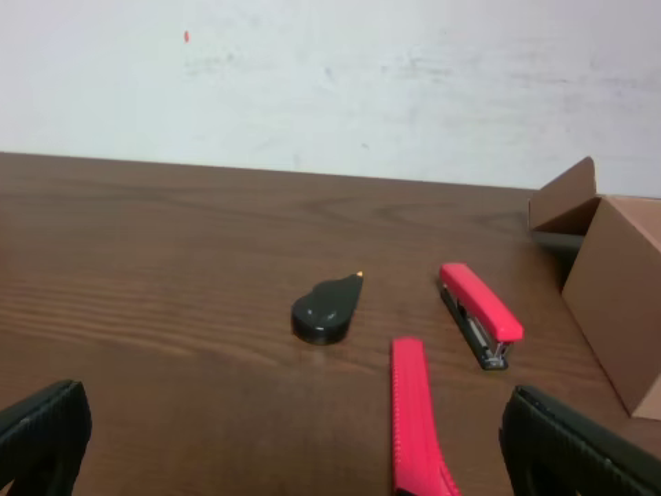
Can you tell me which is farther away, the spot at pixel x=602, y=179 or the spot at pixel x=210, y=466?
the spot at pixel x=602, y=179
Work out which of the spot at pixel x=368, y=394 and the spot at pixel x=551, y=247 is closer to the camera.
the spot at pixel x=368, y=394
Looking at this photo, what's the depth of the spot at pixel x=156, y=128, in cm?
58.4 cm
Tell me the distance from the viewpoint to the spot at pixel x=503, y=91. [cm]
54.8 cm
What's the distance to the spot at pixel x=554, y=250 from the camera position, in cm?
48.9 cm
